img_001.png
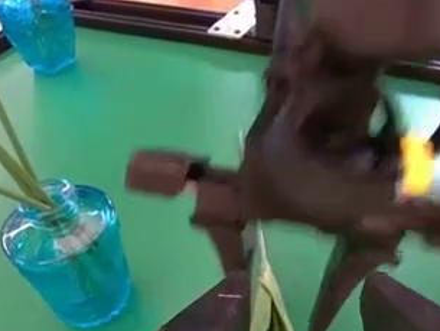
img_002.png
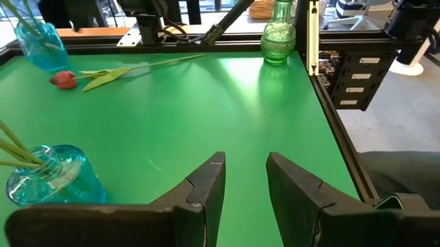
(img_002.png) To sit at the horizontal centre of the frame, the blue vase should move right.
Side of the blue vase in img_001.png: left.
